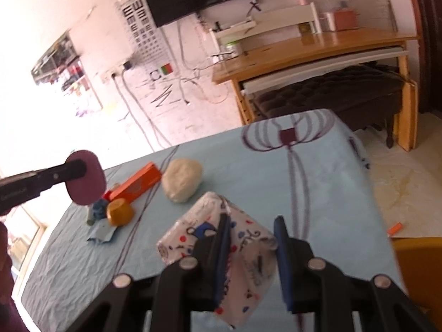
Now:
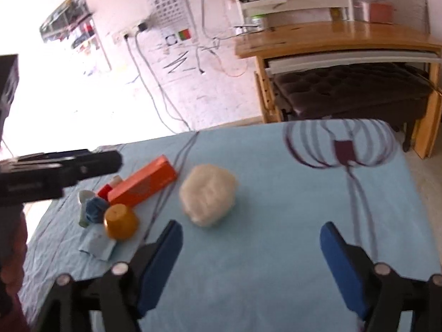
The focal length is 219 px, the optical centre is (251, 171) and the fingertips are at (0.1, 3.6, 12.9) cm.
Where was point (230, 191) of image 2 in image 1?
[197, 173]
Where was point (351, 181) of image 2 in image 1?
[291, 154]
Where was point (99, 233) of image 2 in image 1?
[103, 224]
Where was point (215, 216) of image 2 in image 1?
[186, 192]
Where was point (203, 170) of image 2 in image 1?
[177, 161]
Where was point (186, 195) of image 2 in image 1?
[166, 180]
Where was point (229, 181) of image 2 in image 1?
[196, 166]
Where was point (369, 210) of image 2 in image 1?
[304, 172]
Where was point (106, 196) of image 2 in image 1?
[108, 197]
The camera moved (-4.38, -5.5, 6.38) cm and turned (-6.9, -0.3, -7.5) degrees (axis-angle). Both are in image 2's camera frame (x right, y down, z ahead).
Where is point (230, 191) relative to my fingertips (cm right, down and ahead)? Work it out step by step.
In image 1: (197, 173)
Lens distortion: small
With the camera's turn undone = (197, 173) rotated by (6.9, 0.3, 7.5) degrees = (200, 140)
Parallax in y = 140 - 191 = -51 px
Pixels from centre = 140 - 171 = -31 px
Depth = (focal length × move down - pixels from centre × move ahead) / parallax = (219 × (-5.5) - (-31) × 6.38) / (-51) = (-1204.5 - (-197.78)) / (-51) = -1006.72 / (-51) = 19.7 cm
Right of the camera = (x - centre x) × depth / focal length = (230 - 251) × 19.7 / 219 = -1.9 cm
Down from the camera = (y - centre y) × depth / focal length = (191 - 171) × 19.7 / 219 = 1.8 cm
Offset = (right, down, depth) - fingertips = (-1.9, 1.8, 19.7) - (0.1, 3.6, 12.9) = (-2.0, -1.8, 6.8) cm
Would closing now pinch that exact spot? no
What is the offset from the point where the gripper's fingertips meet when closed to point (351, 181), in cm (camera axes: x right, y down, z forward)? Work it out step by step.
In image 1: (291, 154)
Lens distortion: too large to triangulate
Depth by eye ≈ 19.8 cm
Right of the camera ≈ 9.9 cm
Down from the camera ≈ 1.0 cm
Offset = (right, down, depth) - fingertips = (9.9, 1.0, 19.8) - (0.1, 3.6, 12.9) = (9.8, -2.6, 6.9) cm
Would closing now pinch that exact spot? no
